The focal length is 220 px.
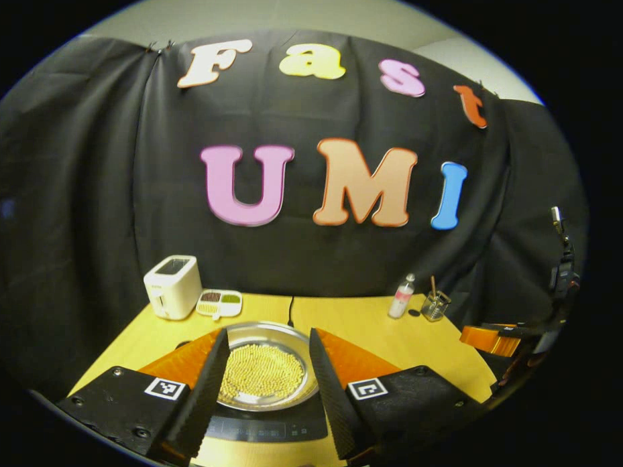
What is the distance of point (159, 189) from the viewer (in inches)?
24.37

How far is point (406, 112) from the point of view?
2.033 feet

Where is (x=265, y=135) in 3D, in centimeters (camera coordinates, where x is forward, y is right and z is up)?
(61.5, -13.3, 36.3)

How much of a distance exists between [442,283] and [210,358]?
3.626 feet

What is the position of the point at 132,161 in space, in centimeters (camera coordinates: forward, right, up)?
(55.6, -65.5, 32.7)

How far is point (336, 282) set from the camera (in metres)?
0.823

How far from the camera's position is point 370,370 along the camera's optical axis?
8.1 centimetres

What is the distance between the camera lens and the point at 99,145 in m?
0.400

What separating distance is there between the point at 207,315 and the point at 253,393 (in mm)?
384

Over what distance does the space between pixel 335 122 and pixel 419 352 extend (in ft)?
2.791

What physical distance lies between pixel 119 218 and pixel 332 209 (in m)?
0.776

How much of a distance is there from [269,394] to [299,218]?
23.11 inches

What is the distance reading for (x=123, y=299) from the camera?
56.3 cm

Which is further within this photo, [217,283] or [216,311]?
[217,283]

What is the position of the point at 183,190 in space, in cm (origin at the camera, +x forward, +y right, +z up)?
(63.7, -43.9, 17.6)

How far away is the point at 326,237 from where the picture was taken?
75.1 cm

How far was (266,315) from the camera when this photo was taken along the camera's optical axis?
666 mm

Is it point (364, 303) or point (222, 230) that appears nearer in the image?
point (222, 230)

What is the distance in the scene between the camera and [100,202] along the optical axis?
0.457 m

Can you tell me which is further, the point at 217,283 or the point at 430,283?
the point at 430,283

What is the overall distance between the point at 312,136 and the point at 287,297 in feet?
2.199
